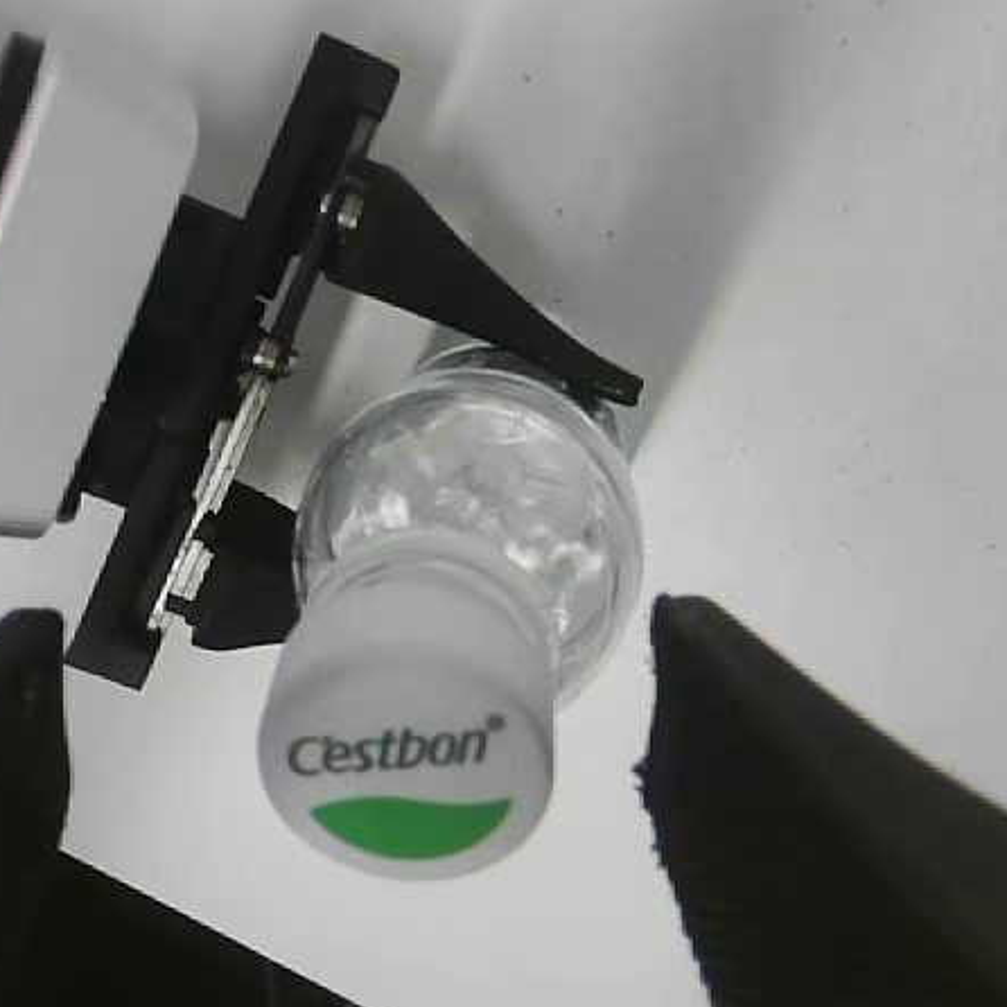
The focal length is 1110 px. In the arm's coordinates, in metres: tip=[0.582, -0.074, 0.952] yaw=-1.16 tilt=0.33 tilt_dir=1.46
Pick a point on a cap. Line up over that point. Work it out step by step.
Cap: pixel (412, 741)
Going straight down, the gripper lands at: (358, 691)
Gap right in the picture ≈ 0.007 m
Gap up in the picture ≈ -0.001 m
Picture right, in the arm's axes = (cos(yaw), sin(yaw)) = (cos(-1.16), sin(-1.16)) = (0.399, -0.917)
Picture up, in the arm's axes = (-sin(yaw), cos(yaw)) = (0.917, 0.399)
Move = gap right × picture right + gap up × picture up = 0.007 × (0.399, -0.917) + (-0.001) × (0.917, 0.399) = (0.002, -0.007) m
New position = tip + move = (0.582, -0.074) + (0.002, -0.007) = (0.584, -0.081) m
Length of the move = √(0.002² + (-0.007)²) = 0.007 m
Lined up already (within 0.02 m)? 0.007 < 0.02, so yes
